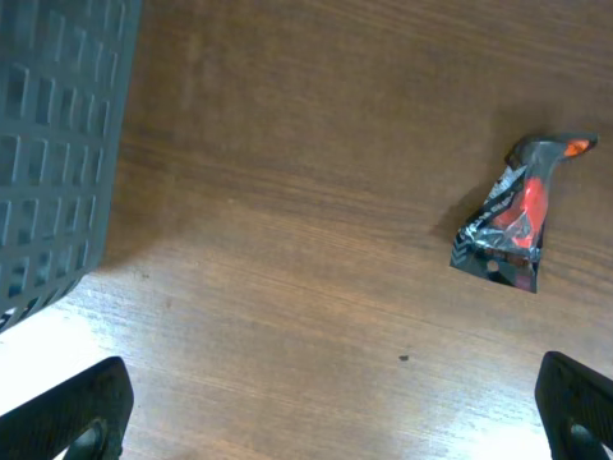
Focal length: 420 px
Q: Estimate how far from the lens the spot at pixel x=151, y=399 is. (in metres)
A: 0.40 m
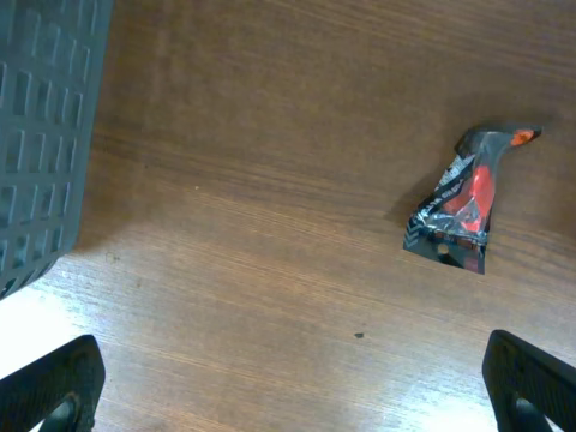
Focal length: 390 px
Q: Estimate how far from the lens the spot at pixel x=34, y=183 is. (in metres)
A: 0.28 m
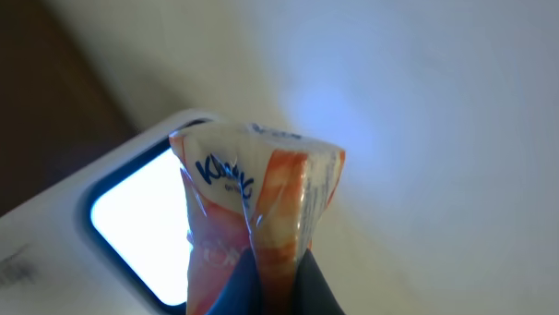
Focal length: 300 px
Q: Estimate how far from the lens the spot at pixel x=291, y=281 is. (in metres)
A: 0.08 m
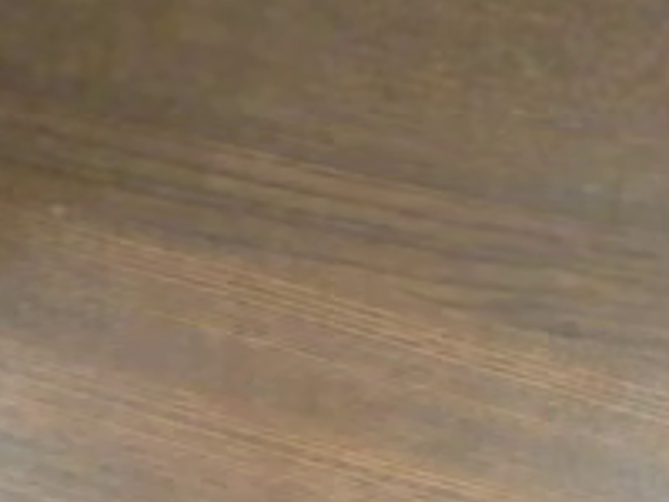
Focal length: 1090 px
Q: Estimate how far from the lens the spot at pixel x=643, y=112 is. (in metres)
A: 0.35 m
